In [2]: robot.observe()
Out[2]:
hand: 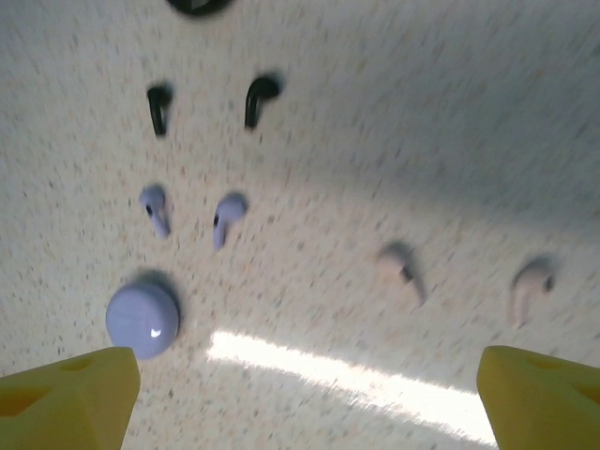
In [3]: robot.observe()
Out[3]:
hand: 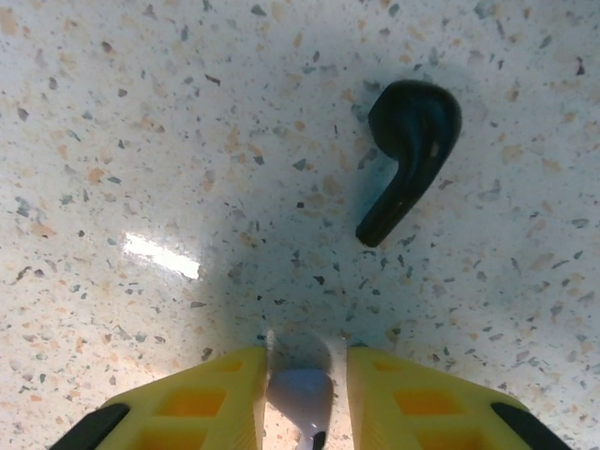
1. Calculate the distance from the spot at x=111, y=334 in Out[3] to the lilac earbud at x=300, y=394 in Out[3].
5cm
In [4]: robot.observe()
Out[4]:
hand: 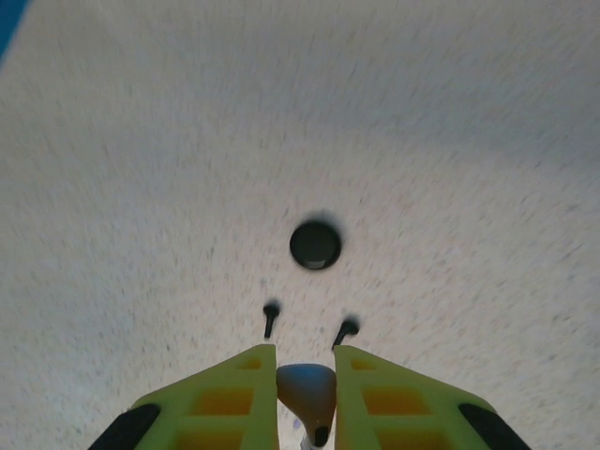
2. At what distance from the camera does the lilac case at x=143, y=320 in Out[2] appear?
23cm
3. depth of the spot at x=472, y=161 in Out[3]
8cm
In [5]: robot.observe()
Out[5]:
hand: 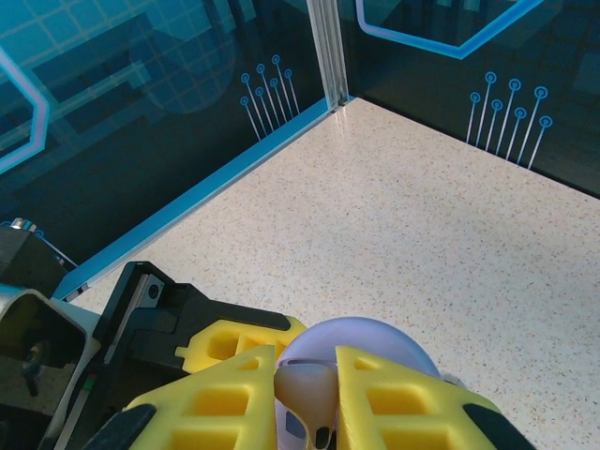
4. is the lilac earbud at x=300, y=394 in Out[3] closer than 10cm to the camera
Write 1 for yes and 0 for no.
1
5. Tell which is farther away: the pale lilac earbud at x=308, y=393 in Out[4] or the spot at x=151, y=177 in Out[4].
the spot at x=151, y=177 in Out[4]
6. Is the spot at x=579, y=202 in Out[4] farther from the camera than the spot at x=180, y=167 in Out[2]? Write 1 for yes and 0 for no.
1
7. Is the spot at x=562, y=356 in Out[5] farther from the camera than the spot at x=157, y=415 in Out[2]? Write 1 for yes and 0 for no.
1
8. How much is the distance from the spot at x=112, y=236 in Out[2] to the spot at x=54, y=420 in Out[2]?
21cm
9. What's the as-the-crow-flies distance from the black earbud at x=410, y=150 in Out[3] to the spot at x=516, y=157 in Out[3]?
3cm
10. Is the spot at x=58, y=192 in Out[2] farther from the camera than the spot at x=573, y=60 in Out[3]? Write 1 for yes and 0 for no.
1
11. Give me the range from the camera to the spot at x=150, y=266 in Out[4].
39cm
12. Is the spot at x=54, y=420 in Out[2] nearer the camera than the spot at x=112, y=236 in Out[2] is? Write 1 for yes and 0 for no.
1
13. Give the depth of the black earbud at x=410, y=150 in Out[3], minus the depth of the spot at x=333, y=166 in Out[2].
-14cm
